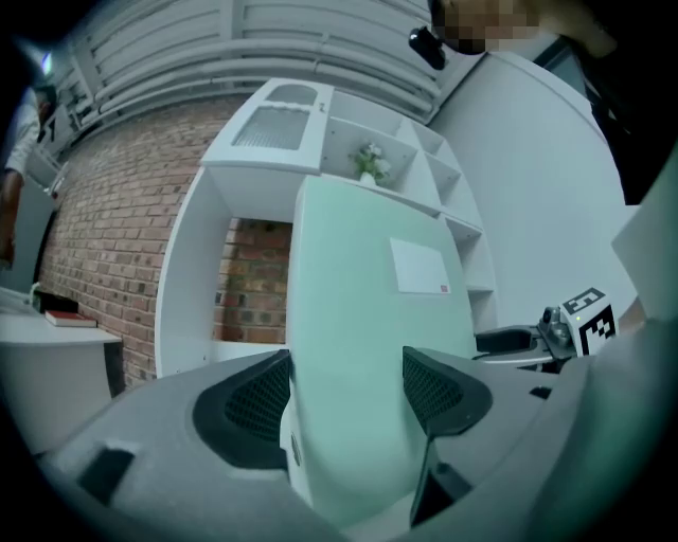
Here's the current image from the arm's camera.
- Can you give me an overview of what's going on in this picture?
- A gripper with dark, textured pads is in front of a white shelving unit with a large pale green panel. The room has a brick wall, white beams or pipes overhead, and a plain light wall on the right. Parts of people can be seen near the edges of the view.
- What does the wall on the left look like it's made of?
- It looks like it's made of reddish-brown bricks.
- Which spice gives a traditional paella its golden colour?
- Saffron
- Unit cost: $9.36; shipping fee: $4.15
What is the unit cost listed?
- $9.36
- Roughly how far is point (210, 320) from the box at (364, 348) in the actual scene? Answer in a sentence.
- The straight-line distance between point (210, 320) and the box at (364, 348) is 20.2 inches.
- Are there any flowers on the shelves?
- Yes, there are.
